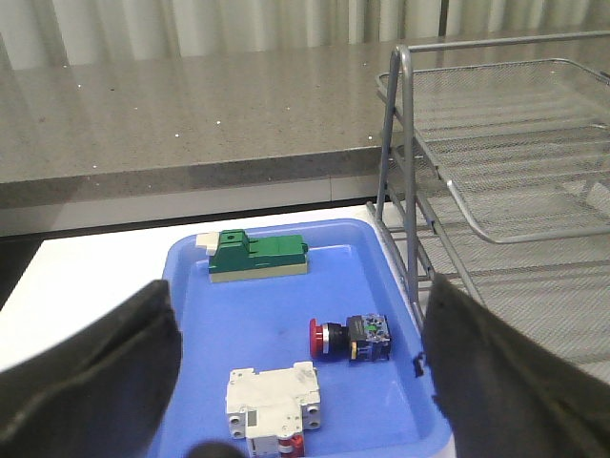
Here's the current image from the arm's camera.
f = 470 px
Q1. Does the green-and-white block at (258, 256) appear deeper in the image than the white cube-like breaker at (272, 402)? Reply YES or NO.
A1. YES.

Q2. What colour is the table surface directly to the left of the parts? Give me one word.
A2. White

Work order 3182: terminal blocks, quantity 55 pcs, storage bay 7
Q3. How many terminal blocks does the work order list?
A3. The work order lists 55 pcs of terminal blocks.

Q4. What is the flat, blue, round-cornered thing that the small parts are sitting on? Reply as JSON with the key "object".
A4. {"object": "tray"}

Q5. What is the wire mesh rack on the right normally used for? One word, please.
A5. Storage

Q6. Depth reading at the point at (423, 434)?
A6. 37.5 cm.

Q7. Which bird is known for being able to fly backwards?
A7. The hummingbird

